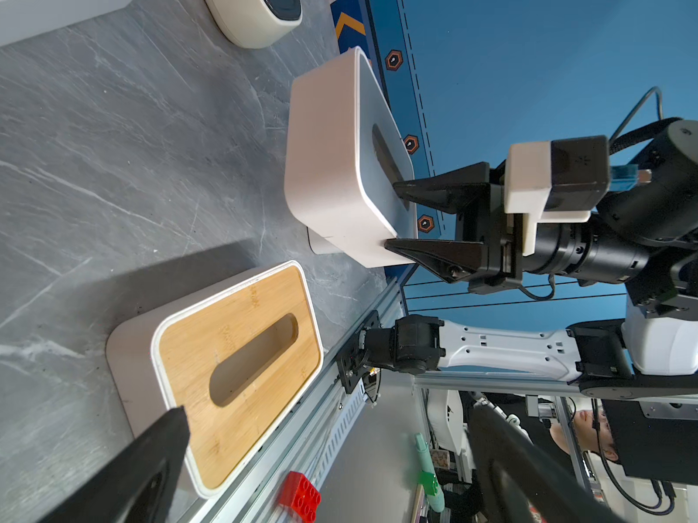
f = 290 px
Could you estimate how far point (569, 164) is from the camera?
[1] 25.4 cm [2] 7.4 cm [3] 16.8 cm [4] 11.1 cm
[3] 16.8 cm
Would you say point (639, 316) lies more than 20 cm from where the camera is?
[1] Yes [2] No
[1] Yes
Which is closer to where the photo was taken from, point (96, 268) or point (590, 163)?
[1] point (590, 163) [2] point (96, 268)
[1] point (590, 163)
Point (43, 498) is how far from the camera?
[1] 16.4 cm [2] 35.8 cm
[1] 16.4 cm
